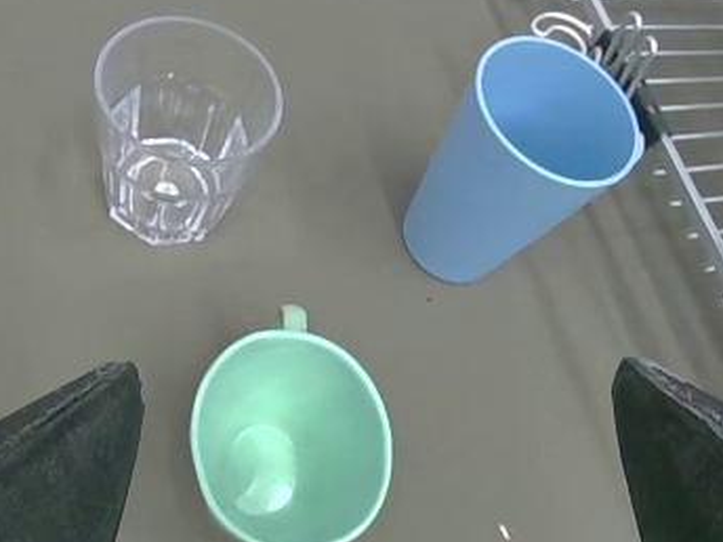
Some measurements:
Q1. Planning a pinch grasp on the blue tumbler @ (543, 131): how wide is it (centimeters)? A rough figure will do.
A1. 8 centimeters

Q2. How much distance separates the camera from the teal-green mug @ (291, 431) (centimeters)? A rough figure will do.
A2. 39 centimeters

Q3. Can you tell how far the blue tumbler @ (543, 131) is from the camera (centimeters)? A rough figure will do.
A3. 44 centimeters

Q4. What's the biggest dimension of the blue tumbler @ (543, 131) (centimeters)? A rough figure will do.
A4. 13 centimeters

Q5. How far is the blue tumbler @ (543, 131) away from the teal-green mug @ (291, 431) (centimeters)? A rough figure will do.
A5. 21 centimeters

